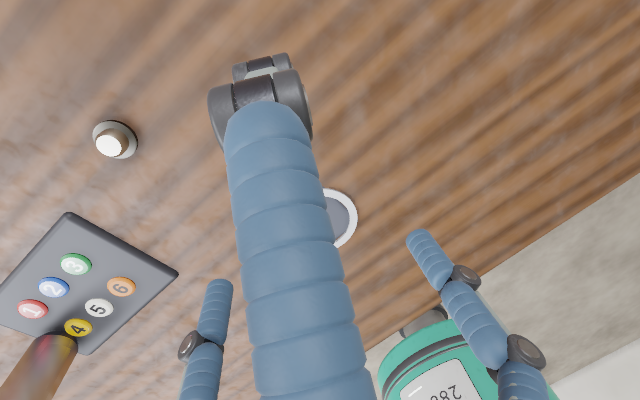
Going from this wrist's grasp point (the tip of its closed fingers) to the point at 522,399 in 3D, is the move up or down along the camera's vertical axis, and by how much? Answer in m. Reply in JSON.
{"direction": "down", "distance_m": 0.058}

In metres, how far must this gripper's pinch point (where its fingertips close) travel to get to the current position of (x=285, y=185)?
0.13

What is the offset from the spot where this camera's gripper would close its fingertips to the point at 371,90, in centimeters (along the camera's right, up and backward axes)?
(7.4, 14.9, -23.1)

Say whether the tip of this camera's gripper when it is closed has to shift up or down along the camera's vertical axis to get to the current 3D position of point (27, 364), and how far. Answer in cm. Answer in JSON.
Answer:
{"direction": "down", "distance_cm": 23.3}

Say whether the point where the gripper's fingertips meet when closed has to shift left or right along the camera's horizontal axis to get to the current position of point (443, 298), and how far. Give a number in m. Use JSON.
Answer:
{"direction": "right", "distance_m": 0.067}

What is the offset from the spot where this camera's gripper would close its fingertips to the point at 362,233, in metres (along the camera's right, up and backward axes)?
(0.078, -0.048, -0.349)

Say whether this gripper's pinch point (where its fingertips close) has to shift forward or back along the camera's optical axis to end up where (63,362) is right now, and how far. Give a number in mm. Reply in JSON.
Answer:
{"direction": "forward", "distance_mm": 317}

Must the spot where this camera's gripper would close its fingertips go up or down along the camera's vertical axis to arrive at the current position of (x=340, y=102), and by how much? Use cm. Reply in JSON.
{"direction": "up", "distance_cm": 13.4}

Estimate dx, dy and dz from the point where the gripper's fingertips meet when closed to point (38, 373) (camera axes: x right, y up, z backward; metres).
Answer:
(-0.401, -0.243, -0.282)

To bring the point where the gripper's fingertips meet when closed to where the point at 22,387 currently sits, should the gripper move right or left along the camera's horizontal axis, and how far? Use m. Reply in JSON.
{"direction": "left", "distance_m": 0.404}

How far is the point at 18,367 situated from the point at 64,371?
0.188 ft

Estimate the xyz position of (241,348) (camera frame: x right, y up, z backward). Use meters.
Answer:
(-0.156, -0.295, -0.628)

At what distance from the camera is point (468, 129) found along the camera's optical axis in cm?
45.7

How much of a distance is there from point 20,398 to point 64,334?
0.10 metres

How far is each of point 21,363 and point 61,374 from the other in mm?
54

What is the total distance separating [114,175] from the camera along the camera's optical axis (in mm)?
412

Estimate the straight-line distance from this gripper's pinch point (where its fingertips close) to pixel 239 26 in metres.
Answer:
0.28

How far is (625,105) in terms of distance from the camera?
476 millimetres

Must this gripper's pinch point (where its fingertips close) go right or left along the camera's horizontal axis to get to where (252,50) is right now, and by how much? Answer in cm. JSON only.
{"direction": "left", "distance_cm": 7.0}

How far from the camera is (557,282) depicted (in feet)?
6.41
